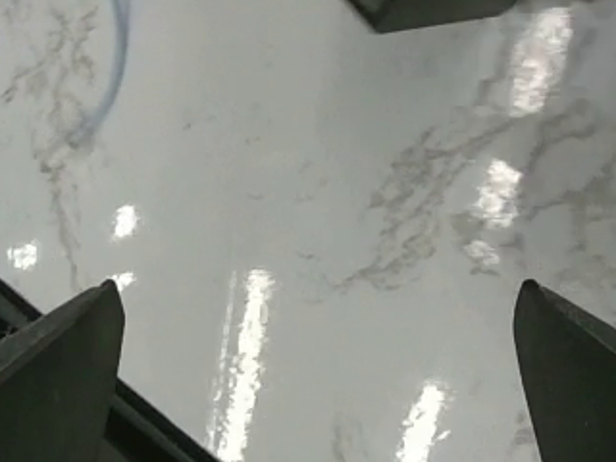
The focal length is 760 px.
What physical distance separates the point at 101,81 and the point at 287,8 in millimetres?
95

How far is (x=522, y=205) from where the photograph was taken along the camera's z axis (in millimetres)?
184

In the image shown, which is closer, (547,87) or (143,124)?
(547,87)

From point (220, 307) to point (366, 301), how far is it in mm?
66

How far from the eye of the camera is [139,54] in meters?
0.258

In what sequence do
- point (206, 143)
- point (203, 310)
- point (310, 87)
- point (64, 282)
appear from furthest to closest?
1. point (64, 282)
2. point (203, 310)
3. point (206, 143)
4. point (310, 87)

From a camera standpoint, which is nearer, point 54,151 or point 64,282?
point 54,151

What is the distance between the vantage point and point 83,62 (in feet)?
0.915

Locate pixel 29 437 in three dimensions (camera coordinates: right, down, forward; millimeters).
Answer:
(-39, 29, 106)

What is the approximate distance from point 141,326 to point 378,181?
13.7cm

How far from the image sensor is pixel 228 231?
0.836 ft

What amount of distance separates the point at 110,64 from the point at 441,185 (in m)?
0.137

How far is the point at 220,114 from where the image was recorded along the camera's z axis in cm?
24.1

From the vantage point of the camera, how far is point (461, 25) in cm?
18.0

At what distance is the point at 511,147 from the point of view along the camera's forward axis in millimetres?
181

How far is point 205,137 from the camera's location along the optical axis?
9.79 inches

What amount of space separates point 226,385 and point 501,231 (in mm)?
132

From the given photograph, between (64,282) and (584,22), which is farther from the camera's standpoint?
(64,282)

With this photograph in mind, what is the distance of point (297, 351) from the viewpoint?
250 millimetres

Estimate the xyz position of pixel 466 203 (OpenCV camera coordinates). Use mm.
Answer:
(41, -7, 194)

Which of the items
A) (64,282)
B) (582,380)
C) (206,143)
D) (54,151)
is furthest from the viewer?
(64,282)

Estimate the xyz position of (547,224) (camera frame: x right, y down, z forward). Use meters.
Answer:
(0.058, -0.002, 0.181)

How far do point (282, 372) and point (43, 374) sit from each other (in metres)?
0.152
